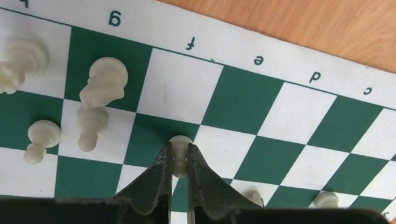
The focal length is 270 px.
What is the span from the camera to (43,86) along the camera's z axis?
0.125m

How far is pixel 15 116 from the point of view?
0.130 meters

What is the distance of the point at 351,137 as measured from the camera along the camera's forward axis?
0.180 m

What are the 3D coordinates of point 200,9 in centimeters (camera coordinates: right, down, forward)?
(0.1, -4.7, 12.3)

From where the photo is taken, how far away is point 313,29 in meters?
0.138

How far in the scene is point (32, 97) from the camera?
12.7 centimetres

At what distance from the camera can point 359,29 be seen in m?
0.143

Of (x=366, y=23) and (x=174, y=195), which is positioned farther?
(x=174, y=195)

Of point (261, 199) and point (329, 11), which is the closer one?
point (329, 11)

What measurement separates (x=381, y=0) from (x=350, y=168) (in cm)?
11.5

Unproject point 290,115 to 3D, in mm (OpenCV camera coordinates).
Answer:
(55, 2, 162)

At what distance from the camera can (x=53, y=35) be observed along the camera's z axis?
115 mm

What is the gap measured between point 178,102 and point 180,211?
3.53 inches

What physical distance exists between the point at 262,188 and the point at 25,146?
0.153 metres

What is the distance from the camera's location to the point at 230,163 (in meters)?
0.172

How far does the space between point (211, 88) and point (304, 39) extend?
5.4cm

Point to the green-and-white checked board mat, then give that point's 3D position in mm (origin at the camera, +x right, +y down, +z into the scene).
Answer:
[286, 109], at (52, -2, 159)

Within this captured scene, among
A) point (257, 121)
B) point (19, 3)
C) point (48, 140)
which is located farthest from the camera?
point (257, 121)

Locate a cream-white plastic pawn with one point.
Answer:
(181, 143)
